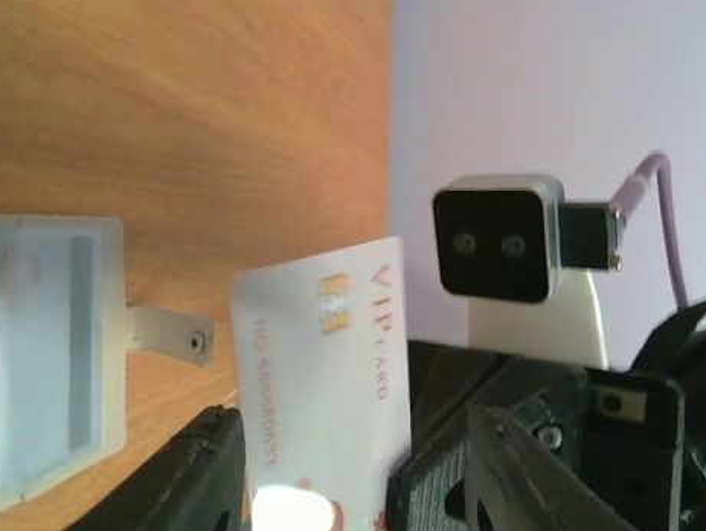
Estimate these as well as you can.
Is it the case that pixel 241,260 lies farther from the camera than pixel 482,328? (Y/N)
Y
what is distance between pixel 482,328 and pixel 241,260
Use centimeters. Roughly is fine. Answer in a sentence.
Pixel 241,260 lies at a distance from pixel 482,328 of about 20 cm.
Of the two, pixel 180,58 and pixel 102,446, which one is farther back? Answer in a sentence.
Between pixel 180,58 and pixel 102,446, the more distant from the lens is pixel 180,58.
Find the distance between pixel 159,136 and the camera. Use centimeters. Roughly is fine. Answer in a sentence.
Along the camera's viewing axis, pixel 159,136 is 30 cm out.
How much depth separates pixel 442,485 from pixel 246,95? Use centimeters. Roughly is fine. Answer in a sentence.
The range offset of pixel 246,95 beyond pixel 442,485 is 23 cm.
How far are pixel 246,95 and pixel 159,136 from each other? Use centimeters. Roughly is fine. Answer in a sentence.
The distance from pixel 246,95 to pixel 159,136 is 10 cm.
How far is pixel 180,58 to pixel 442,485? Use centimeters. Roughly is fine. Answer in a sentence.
Between pixel 180,58 and pixel 442,485, the distance is 26 cm.
